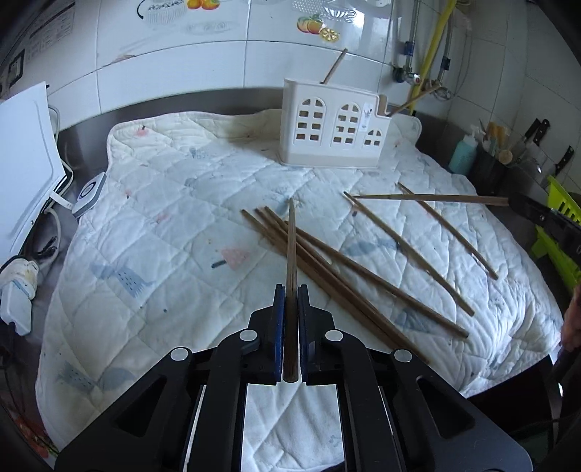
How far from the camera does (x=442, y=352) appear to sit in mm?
150

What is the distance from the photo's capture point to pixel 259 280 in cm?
19.5

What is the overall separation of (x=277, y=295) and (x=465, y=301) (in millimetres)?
225

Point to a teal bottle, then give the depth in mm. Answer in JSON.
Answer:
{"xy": [463, 154], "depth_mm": 458}

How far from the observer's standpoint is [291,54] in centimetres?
35.4

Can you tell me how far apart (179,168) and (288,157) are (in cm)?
18.2

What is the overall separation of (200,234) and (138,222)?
0.093 metres

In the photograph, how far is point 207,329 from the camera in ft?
0.506

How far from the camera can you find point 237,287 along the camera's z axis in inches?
7.36

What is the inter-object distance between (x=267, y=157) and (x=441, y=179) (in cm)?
37.8

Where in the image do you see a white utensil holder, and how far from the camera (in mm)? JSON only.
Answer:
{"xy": [334, 127], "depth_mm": 323}

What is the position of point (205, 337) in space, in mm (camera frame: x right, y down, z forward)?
(-67, 79, 149)

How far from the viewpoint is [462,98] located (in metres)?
0.462

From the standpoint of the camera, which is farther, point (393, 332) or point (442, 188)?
point (442, 188)

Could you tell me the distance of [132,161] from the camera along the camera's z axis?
1.121 ft

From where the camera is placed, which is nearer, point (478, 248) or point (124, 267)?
point (124, 267)

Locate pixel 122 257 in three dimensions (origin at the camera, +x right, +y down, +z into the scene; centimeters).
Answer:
(-18.2, 2.5, 18.7)

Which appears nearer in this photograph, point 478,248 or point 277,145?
point 478,248

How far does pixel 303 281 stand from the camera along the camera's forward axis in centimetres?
20.0

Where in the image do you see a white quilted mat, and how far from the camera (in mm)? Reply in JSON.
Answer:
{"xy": [163, 225], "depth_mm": 229}

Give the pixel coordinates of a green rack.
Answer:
(560,257)
